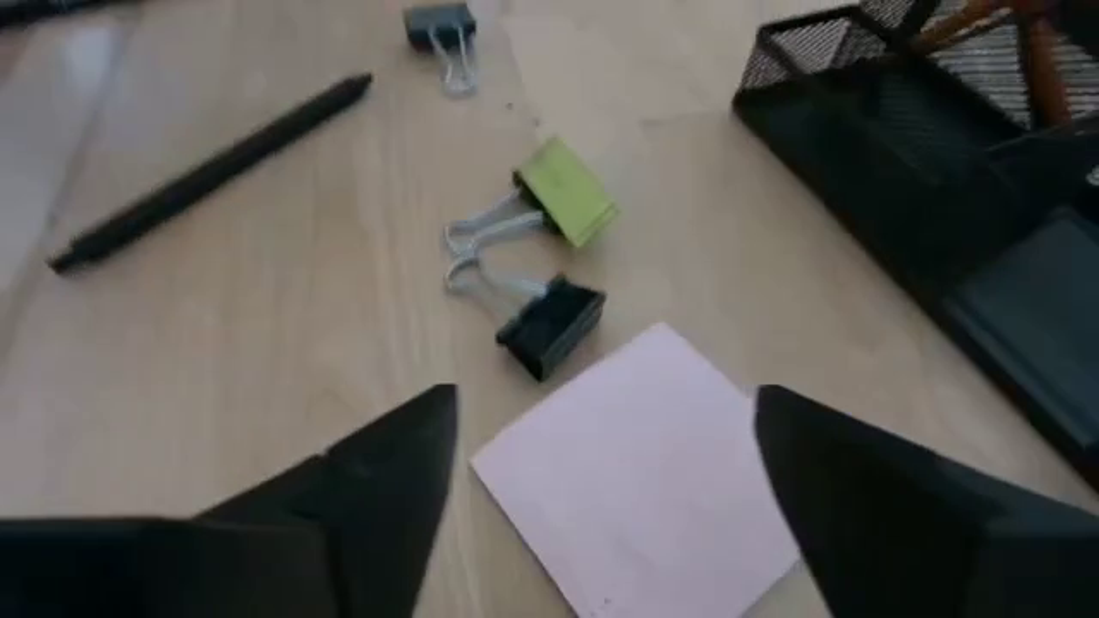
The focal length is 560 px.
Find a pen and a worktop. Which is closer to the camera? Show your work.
Pen: at (208, 170), depth ≈ 21.6 cm
Worktop: at (225, 309), depth ≈ 18.8 cm
Compare the depths: 18.8 < 21.6
Closer: worktop
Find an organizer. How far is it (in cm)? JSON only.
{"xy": [962, 206], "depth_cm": 20.3}
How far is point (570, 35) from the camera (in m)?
0.288
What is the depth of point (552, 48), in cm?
28.0
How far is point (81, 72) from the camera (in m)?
0.259
